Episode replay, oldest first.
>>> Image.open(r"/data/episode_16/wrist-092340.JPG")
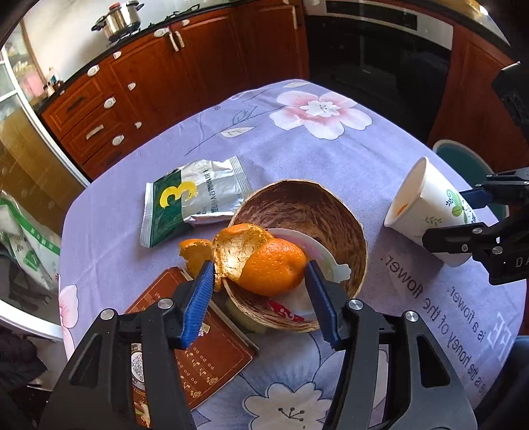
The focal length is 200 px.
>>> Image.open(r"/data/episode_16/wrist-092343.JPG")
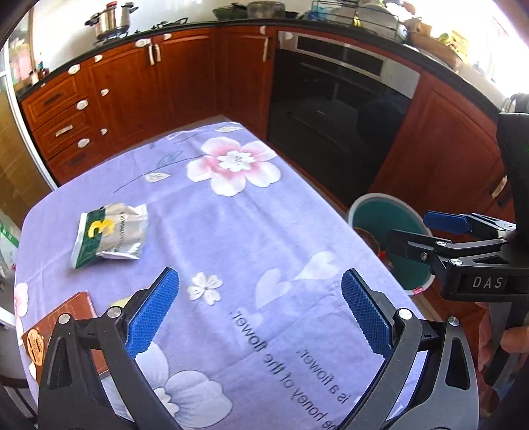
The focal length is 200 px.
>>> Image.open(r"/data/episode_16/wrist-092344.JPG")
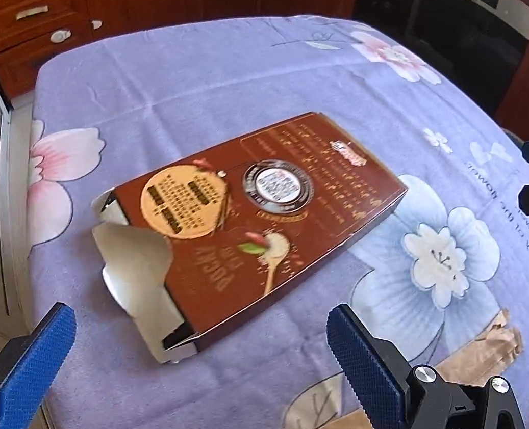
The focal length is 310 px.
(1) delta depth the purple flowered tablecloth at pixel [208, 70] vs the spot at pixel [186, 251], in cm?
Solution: approximately 15.5 cm
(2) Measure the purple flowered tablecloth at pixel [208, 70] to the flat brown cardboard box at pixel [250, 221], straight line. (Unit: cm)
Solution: approximately 21.6 cm
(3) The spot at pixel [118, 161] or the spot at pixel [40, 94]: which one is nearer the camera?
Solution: the spot at pixel [118, 161]
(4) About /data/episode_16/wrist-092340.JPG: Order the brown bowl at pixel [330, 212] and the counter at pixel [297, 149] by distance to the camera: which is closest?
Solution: the brown bowl
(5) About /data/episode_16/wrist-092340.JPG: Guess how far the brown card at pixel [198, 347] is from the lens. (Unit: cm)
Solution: approximately 11.5 cm
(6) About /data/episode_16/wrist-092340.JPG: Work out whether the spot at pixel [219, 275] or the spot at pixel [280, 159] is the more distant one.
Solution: the spot at pixel [280, 159]
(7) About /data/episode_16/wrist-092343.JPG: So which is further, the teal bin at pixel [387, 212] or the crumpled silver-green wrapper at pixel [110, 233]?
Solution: the teal bin
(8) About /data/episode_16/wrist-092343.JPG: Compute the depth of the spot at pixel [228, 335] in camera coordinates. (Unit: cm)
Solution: approximately 17.5 cm
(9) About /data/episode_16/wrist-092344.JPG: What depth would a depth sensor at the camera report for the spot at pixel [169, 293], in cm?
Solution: approximately 14.0 cm
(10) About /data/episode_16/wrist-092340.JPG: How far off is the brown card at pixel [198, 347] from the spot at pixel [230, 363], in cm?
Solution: approximately 2.5 cm
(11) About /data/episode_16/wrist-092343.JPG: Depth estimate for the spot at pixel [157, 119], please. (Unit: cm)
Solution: approximately 103.8 cm
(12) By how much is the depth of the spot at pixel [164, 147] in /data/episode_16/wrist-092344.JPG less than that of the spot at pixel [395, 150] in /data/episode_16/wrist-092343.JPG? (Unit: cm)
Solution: 27.0 cm
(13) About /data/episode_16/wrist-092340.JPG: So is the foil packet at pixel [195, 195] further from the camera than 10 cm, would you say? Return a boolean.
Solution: true
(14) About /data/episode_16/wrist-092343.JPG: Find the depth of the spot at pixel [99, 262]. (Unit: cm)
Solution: approximately 20.4 cm
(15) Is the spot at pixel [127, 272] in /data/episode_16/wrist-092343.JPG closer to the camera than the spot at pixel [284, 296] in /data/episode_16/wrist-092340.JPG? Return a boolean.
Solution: false
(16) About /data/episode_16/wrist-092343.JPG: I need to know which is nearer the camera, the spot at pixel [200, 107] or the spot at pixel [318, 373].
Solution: the spot at pixel [318, 373]
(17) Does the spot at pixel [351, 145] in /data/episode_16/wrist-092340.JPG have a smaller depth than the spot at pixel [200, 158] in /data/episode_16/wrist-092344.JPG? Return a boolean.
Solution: false
